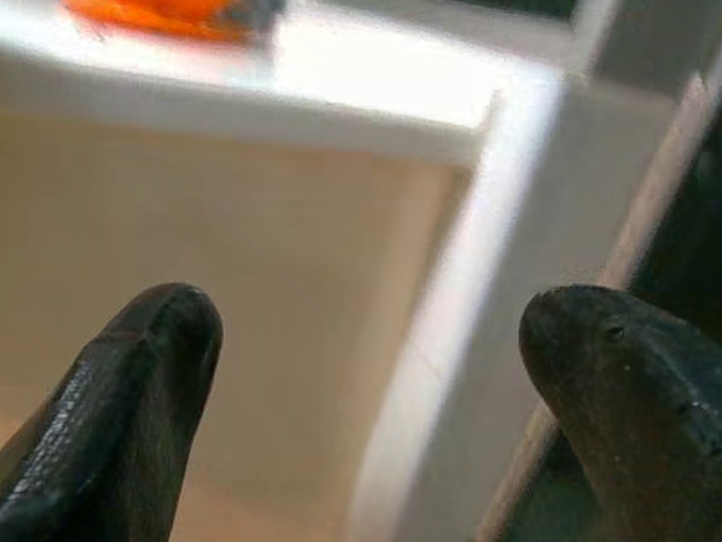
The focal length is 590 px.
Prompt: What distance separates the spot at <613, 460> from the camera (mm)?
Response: 80 mm.

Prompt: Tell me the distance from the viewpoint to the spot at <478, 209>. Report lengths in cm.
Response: 48.1 cm.

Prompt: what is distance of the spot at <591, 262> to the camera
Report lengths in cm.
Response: 51.4 cm.

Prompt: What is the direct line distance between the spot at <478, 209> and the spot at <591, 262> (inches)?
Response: 4.5 in.

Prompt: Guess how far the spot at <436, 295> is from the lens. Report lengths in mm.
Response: 527 mm.

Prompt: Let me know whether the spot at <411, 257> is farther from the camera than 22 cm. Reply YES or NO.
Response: YES.

